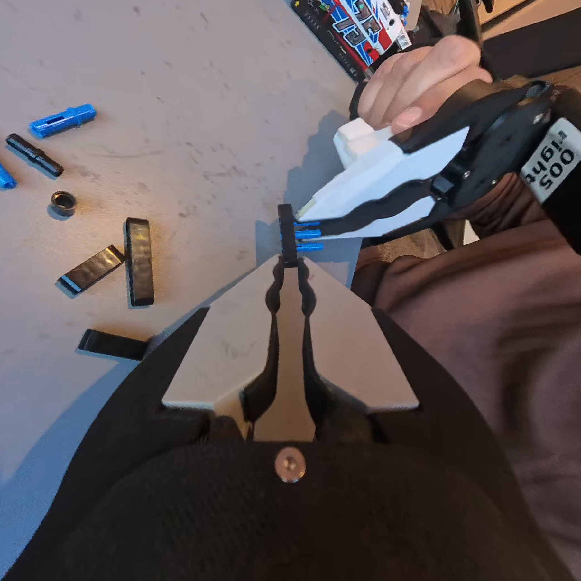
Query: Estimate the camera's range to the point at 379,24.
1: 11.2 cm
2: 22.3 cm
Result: 2
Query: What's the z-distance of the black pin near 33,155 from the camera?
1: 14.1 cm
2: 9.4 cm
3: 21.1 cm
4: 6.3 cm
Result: 2
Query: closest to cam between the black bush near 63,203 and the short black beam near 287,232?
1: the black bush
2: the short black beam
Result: 1
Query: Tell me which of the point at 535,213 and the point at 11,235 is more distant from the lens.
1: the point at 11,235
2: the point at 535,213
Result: 2
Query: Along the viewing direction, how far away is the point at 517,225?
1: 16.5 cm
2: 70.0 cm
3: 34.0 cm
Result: 3
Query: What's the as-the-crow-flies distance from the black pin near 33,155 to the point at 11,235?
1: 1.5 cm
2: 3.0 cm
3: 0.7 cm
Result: 2
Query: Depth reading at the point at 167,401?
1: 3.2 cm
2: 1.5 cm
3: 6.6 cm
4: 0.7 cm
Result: 3
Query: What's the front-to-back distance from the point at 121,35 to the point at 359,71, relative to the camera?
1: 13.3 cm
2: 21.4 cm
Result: 1
